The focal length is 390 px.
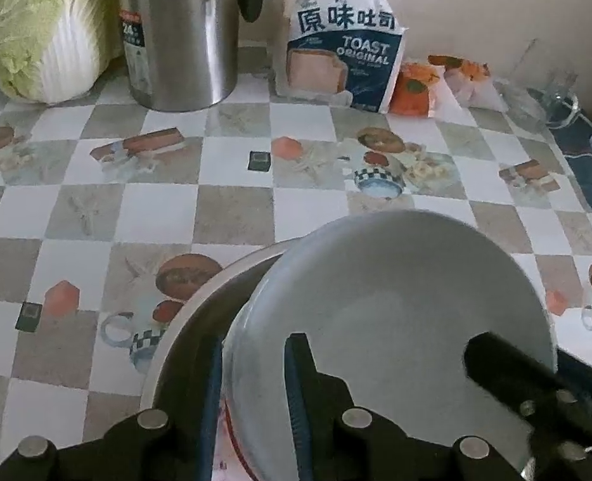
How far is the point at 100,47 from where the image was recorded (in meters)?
0.341

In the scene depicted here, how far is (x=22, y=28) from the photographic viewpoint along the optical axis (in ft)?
0.850

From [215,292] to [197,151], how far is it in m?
0.185

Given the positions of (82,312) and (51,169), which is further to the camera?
(51,169)

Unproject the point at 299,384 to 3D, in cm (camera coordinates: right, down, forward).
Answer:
(0.1, 3.7, 9.5)

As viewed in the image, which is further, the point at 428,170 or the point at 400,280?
the point at 428,170

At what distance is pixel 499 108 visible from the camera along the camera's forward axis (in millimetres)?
463

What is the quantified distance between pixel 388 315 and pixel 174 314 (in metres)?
0.174

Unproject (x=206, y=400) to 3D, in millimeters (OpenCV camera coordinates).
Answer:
(-21, 38, 86)

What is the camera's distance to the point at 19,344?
23.2 centimetres

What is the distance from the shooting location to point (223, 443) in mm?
191

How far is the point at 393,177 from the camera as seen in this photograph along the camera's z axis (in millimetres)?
372

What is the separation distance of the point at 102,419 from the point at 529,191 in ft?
1.574

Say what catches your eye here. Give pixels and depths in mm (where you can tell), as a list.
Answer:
- toast bag (339, 25): 329 mm
- larger grey plate (388, 339): 148 mm
- glass mug (547, 95)
- napa cabbage (47, 13): 260 mm

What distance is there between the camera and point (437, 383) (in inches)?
5.61

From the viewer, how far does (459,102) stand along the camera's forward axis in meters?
0.457

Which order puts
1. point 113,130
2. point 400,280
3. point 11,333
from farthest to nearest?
point 113,130 > point 11,333 > point 400,280

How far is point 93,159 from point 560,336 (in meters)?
0.483
